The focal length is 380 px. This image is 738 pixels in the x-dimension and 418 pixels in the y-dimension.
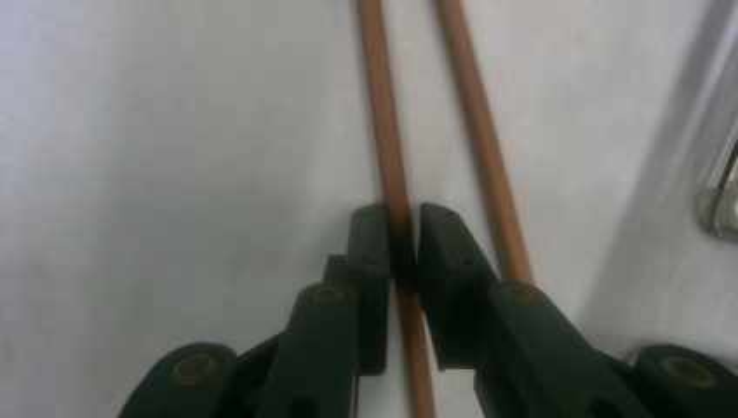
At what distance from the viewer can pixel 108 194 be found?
0.101 metres

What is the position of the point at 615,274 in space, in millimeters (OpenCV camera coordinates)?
(78, 20, 118)

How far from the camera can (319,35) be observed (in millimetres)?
97

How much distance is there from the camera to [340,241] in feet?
0.357

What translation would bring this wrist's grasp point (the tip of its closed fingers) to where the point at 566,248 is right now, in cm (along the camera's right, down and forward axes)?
(5.2, 0.3, 0.3)

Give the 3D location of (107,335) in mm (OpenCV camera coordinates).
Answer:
(-76, 36, 109)

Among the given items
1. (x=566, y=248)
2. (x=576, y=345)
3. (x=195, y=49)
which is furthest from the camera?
(x=566, y=248)

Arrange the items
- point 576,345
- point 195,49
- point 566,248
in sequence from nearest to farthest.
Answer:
point 576,345 < point 195,49 < point 566,248

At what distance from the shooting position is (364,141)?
10.3cm

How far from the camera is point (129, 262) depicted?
105 mm

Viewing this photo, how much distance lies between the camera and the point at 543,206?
112 millimetres

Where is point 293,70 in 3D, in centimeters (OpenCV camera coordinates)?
(-1.9, -3.6, 9.8)

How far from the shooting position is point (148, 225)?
10.3 cm

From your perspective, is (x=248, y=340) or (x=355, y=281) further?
(x=248, y=340)

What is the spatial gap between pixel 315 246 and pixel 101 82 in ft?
0.226

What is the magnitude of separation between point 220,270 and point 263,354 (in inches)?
1.98

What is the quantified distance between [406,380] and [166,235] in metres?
0.085

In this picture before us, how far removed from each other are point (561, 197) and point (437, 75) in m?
0.051

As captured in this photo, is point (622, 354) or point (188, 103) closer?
point (188, 103)

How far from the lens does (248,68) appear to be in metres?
0.097

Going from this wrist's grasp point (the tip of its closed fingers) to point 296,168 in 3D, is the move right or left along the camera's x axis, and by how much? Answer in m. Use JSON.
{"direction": "left", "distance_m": 0.028}

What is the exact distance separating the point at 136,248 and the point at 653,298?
0.521 ft

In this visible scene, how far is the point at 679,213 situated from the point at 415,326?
9.0 centimetres

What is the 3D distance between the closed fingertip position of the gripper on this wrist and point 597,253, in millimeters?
63

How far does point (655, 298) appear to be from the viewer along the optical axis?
12.1 cm

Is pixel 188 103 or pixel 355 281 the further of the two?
pixel 188 103

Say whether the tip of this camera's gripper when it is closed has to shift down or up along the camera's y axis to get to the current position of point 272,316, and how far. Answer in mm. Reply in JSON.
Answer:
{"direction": "down", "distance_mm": 23}
